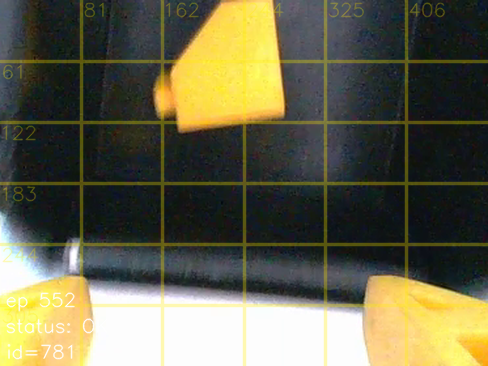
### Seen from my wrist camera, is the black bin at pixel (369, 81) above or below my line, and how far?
0.6 centimetres up.

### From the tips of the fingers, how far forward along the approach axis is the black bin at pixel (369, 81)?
Approx. 8.8 centimetres.

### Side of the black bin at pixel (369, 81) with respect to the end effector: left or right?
Right.

